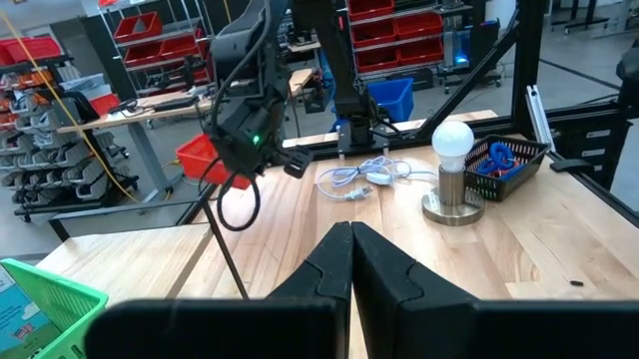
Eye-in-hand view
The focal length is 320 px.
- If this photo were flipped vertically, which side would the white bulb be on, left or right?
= right
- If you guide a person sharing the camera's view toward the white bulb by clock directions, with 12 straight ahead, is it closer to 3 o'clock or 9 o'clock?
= 3 o'clock
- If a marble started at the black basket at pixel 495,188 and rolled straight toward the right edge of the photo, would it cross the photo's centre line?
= no
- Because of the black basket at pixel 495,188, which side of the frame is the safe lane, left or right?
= left
